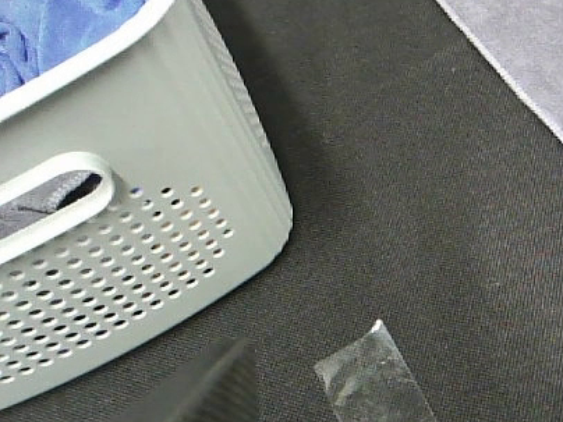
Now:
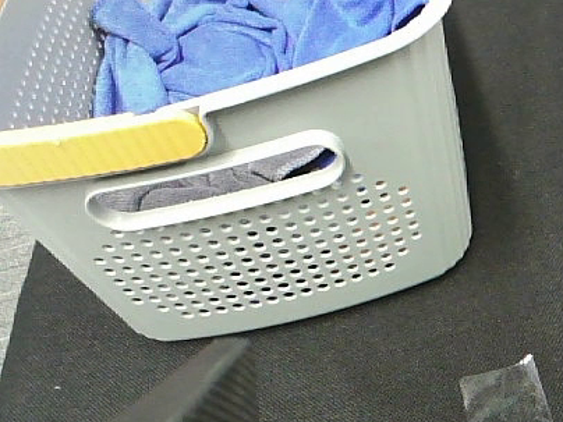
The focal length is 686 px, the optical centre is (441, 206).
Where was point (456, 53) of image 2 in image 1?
[232, 19]
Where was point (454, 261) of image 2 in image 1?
[281, 245]
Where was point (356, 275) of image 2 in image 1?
[172, 291]
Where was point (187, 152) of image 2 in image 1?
out of view
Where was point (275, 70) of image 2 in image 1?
[19, 81]
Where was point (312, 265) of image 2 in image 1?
[117, 295]
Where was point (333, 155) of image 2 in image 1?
[97, 176]
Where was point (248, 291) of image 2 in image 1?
[51, 343]
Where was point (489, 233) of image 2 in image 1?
[311, 205]
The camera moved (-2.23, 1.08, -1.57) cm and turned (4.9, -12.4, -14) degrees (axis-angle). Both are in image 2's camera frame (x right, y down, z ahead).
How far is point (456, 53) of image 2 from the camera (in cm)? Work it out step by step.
Same point in image 1: (232, 19)
Lens distortion: small
Without the rotation = (232, 19) rotated by (-4.9, 12.4, 14) degrees = (429, 61)
Disparity in x = 429 − 456 = -27 px
Pixels from centre = 429 − 441 = -12 px
Depth = (focal length × move right − pixels from centre × move ahead) / disparity = (686 × (-2.23) − (-12) × (-1.57)) / (-27) = (-1529.78 − 18.84) / (-27) = -1548.62 / (-27) = 57.4 cm
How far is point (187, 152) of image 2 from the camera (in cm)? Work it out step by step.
Same point in image 1: out of view, so can't triangulate
Estimated depth ≈ 29.1 cm
